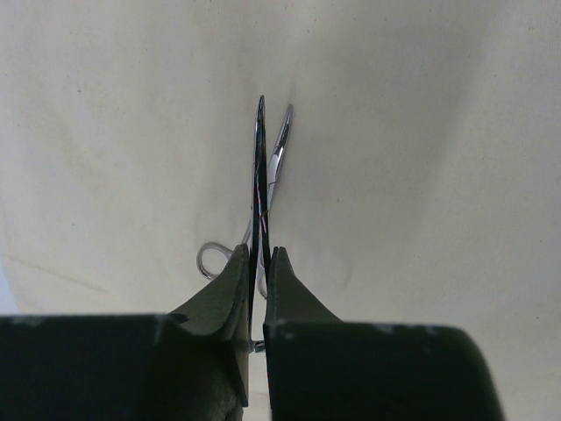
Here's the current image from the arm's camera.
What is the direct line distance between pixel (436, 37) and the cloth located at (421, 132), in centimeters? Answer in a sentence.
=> In the real scene, pixel (436, 37) and the cloth located at (421, 132) are separated by 3.9 cm, point to point.
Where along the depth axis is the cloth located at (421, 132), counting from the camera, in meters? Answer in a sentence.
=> Measured from the camera, the cloth located at (421, 132) is 0.157 m away.
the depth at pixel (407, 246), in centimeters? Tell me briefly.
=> Pixel (407, 246) sits 18.5 cm from the camera.
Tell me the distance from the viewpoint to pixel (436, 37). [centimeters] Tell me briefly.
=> Along the camera's viewing axis, pixel (436, 37) is 13.8 cm out.
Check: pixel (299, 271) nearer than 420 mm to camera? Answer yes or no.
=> yes
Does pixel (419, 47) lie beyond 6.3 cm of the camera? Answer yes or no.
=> yes
